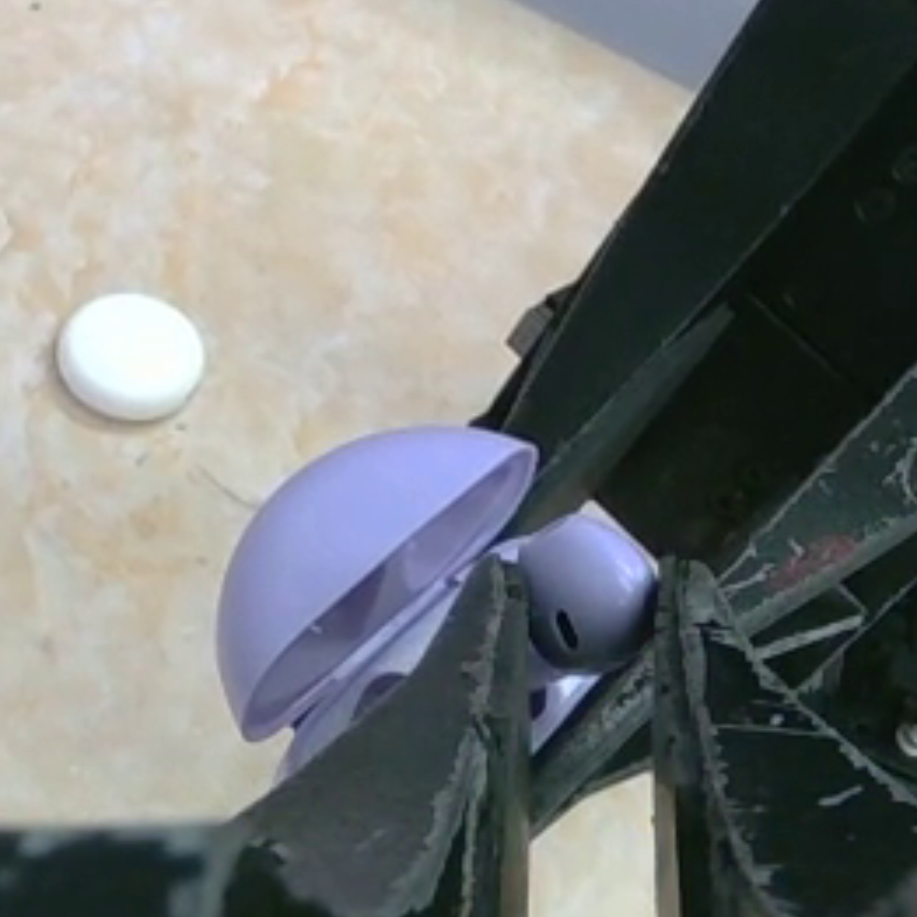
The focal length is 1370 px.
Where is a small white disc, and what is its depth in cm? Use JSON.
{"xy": [127, 351], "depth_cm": 47.1}
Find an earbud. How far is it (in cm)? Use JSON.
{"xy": [593, 586], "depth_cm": 14.4}
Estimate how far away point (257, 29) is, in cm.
62.4
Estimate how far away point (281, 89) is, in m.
0.61
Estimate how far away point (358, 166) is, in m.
0.60
